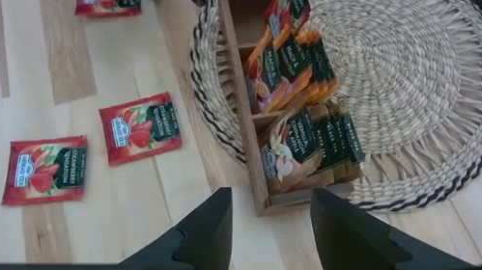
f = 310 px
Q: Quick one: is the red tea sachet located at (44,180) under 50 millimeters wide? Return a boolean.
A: False
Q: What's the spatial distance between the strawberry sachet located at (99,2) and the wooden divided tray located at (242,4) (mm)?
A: Approximately 180 millimeters
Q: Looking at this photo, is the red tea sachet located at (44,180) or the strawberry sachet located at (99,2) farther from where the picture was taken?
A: The strawberry sachet
